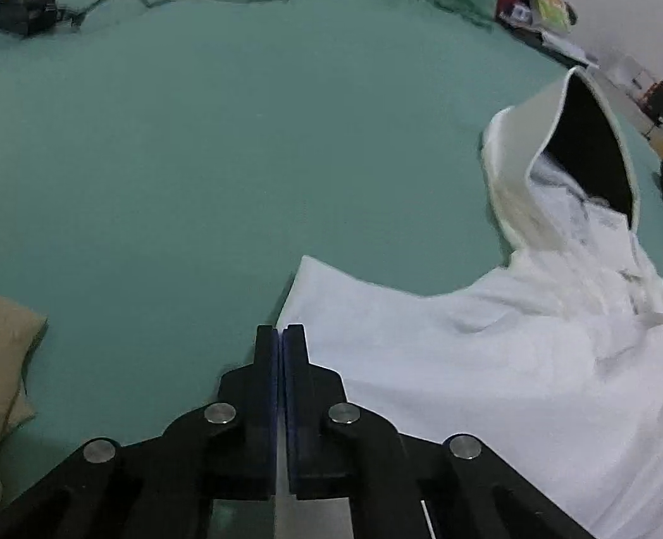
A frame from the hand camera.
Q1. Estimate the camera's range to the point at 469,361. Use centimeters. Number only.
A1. 16.8

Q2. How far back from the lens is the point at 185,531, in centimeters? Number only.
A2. 4.9

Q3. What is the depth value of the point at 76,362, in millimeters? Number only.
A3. 117

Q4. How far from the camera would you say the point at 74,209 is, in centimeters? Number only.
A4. 15.1

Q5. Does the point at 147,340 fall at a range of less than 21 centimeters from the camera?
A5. Yes

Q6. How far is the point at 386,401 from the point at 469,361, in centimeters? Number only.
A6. 4.8

